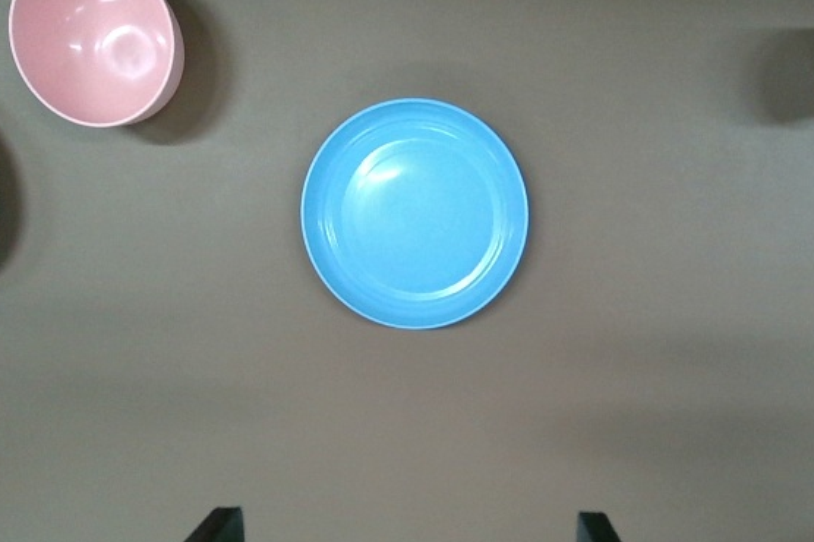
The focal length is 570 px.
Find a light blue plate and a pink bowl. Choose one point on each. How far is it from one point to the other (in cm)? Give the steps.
Light blue plate: at (415, 213), depth ≈ 51.3 cm
Pink bowl: at (94, 41), depth ≈ 49.1 cm
Gap across the image ≈ 31.6 cm
Depth gap = 51.3 − 49.1 = 2.2 cm
Total distance = √(gap across the image² + depth gap²) = √(31.6² + 2.2²) = 31.7 cm
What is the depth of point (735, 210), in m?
0.51
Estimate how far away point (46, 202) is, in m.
0.53
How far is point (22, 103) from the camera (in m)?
0.52
